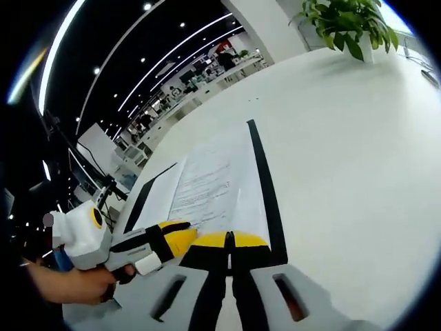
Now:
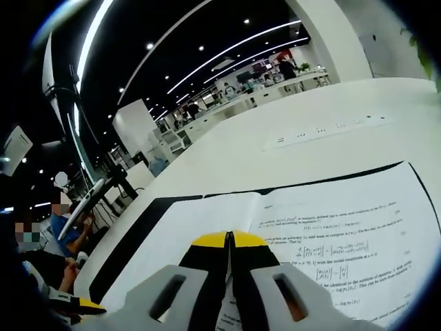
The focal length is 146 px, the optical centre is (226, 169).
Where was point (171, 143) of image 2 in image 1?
[135, 157]
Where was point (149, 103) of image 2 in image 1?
[104, 125]
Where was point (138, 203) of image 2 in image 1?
[132, 196]
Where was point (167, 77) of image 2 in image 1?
[115, 95]
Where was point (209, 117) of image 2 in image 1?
[162, 123]
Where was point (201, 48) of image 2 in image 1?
[143, 60]
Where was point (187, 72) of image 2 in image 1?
[133, 86]
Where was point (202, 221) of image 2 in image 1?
[170, 174]
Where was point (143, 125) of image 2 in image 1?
[105, 147]
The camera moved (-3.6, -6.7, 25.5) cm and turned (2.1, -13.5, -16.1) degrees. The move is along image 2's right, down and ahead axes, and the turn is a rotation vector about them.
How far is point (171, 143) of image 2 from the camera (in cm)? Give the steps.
In image 1: (135, 157)
Lens distortion: too large to triangulate
Depth ≈ 308.8 cm
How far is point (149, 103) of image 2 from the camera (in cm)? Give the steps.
In image 1: (104, 125)
Lens distortion: too large to triangulate
Depth ≈ 463.6 cm
